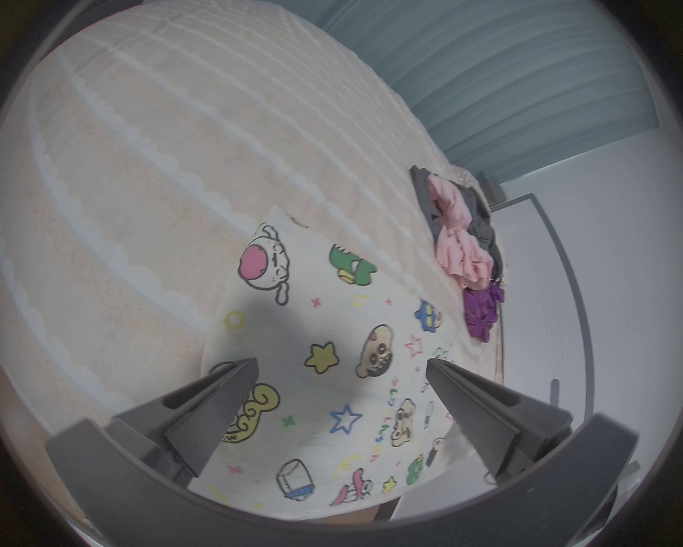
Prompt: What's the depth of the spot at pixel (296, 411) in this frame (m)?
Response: ~0.091 metres

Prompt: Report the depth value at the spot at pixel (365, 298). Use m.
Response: ~0.154 metres

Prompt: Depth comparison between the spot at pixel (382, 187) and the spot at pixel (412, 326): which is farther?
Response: The spot at pixel (382, 187)

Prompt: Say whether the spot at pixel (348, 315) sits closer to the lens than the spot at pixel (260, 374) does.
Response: No

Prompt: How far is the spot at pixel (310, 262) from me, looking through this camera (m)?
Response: ~0.133 metres

